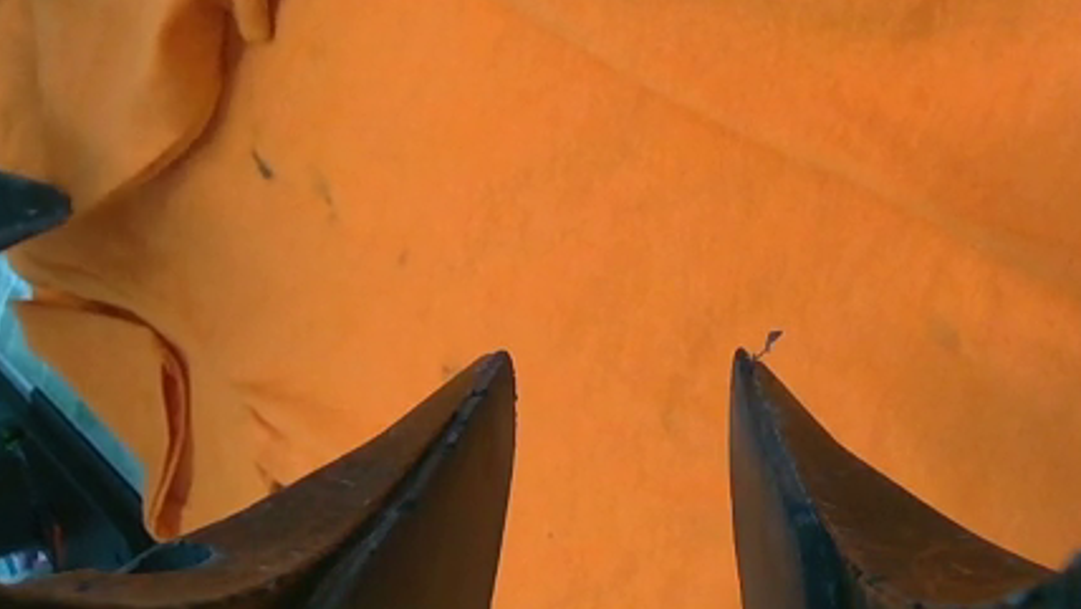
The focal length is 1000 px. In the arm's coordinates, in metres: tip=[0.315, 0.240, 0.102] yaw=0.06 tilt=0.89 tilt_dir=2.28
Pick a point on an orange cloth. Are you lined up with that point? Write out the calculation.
Orange cloth: pixel (955, 21)
Spot straight below the gripper: (872, 274)
Offset right in the picture ≈ 0.017 m
Offset up in the picture ≈ 0.054 m
Picture right, in the arm's axes = (cos(yaw), sin(yaw)) = (cos(0.06), sin(0.06)) = (0.998, 0.060)
Picture up, in the arm's axes = (-sin(yaw), cos(yaw)) = (-0.060, 0.998)
Move = offset right · picture right + offset up · picture up = 0.017 · (0.998, 0.060) + 0.054 · (-0.060, 0.998) = (0.014, 0.055) m
New position = tip + move = (0.315, 0.240) + (0.014, 0.055) = (0.329, 0.295) m
Distance to move = √(0.014² + 0.055²) = 0.057 m
Lined up (within 0.02 m)? 0.057 ≥ 0.02, so no
